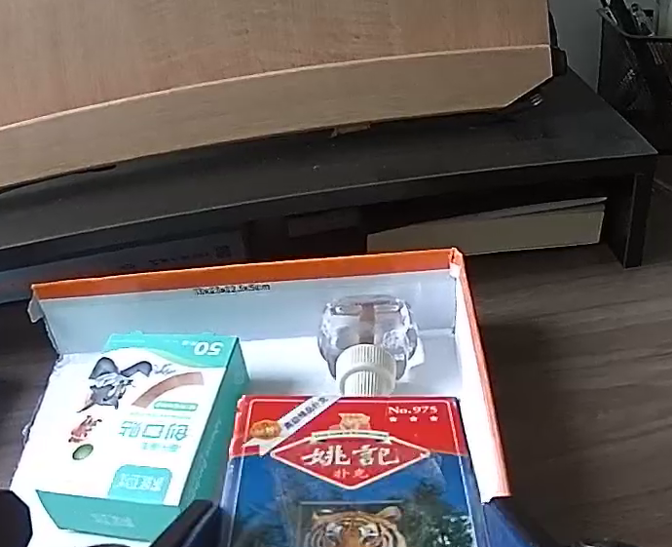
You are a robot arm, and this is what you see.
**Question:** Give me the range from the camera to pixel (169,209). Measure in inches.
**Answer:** 14.7

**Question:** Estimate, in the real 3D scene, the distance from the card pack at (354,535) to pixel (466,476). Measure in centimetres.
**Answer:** 3.0

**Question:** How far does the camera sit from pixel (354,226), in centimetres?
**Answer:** 41.4

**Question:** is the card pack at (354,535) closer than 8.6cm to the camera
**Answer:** Nope.

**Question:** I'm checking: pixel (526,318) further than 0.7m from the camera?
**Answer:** Nope.

